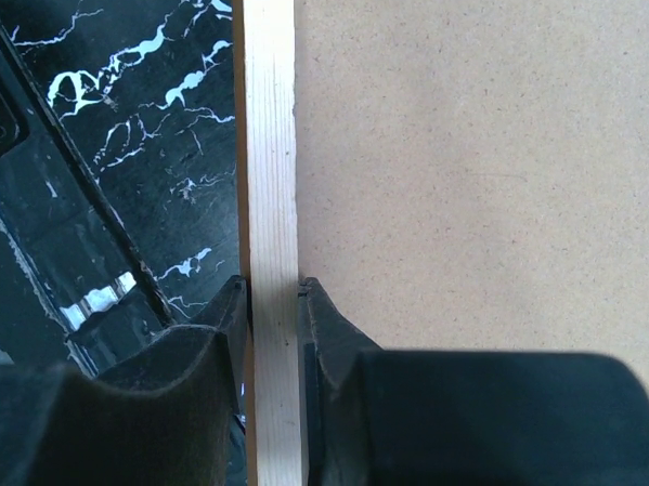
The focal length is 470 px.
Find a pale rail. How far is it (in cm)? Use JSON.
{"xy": [268, 128], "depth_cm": 14.6}
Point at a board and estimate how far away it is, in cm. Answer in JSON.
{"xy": [529, 162], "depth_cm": 18.2}
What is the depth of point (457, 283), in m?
0.19
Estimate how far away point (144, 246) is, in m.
0.31
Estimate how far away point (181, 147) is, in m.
0.29
